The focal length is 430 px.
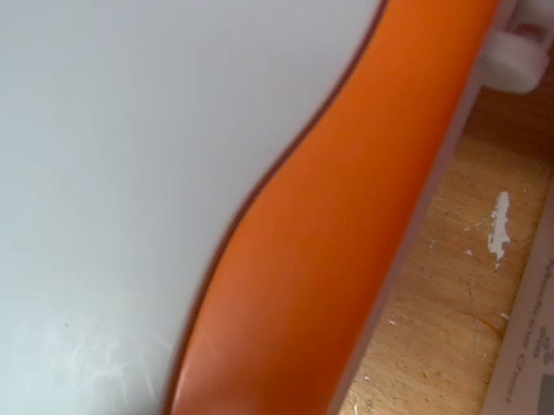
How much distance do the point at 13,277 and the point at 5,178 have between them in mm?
21

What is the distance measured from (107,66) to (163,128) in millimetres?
17

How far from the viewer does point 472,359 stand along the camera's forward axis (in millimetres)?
219

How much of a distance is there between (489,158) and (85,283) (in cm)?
19.1

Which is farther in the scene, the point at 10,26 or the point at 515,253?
the point at 515,253

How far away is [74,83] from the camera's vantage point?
81 millimetres

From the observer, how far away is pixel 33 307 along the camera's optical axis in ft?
0.280

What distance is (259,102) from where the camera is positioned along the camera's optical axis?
0.073m

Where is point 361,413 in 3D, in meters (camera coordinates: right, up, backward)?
(0.042, -0.102, -0.230)

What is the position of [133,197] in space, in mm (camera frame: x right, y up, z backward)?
(-28, 2, -79)

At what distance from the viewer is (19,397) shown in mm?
87

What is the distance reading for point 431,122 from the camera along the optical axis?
0.071 m

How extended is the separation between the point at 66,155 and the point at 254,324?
0.049m

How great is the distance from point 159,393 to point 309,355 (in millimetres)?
31

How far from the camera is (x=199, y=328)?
0.077 m

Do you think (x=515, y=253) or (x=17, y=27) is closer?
(x=17, y=27)

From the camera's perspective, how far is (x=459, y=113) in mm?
74

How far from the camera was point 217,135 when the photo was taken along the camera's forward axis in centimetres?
7.5

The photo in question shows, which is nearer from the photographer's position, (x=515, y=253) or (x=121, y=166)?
(x=121, y=166)

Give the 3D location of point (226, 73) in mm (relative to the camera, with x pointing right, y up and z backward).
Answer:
(-9, 21, -74)

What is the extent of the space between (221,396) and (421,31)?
0.066 metres
